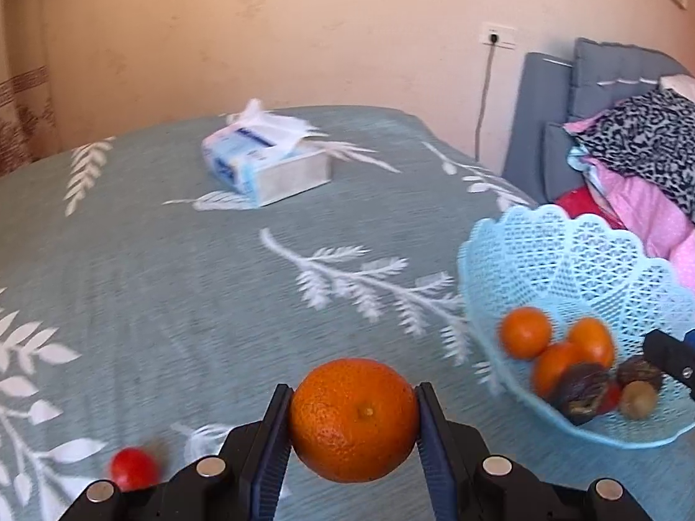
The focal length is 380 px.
Query: To move the small red fruit near (131, 467) away from the middle of the image, do I slide it left or right?
Result: Left.
Query: To drag the blue basket near (573, 269) away from the centre of the photo, which way should it be pulled, right or left?
Result: Right.
Query: Which thirds line would the small red fruit near (131, 467) have to cross the centre of the frame to reach: left or right?
Result: Right.
Query: With equal real widths, which would appear wider in the image: the small red fruit near (131, 467) or the orange near (352, 412)?
Result: The orange.
Query: Which fits the blank to make this false, farther from or closer to: 'the orange near (352, 412) is ___ the camera than the small red fruit near (131, 467)'?
Result: Farther from.
